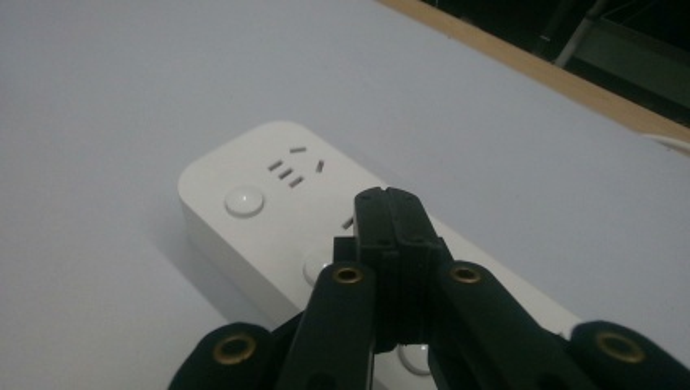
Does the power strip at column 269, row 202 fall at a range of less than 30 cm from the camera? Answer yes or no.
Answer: Yes.
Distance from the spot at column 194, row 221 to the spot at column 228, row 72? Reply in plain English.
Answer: ~14.6 cm
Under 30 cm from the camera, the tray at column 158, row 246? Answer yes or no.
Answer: No tray in view, so I can't say.
